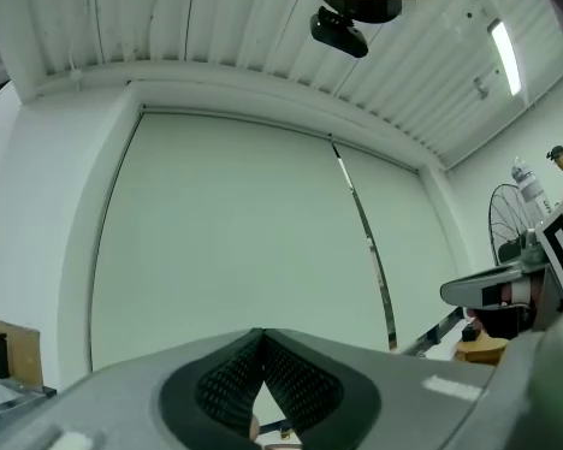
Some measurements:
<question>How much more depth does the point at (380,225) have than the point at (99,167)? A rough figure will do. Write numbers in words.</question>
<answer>three feet</answer>
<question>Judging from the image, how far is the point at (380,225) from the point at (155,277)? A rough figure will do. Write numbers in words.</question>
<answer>five feet</answer>
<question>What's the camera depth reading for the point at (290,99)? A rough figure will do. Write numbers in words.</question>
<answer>five feet</answer>
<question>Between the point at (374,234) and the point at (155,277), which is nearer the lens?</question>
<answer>the point at (155,277)</answer>
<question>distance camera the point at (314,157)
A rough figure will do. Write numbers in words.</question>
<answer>five feet</answer>
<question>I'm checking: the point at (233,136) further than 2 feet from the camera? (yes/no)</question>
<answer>yes</answer>
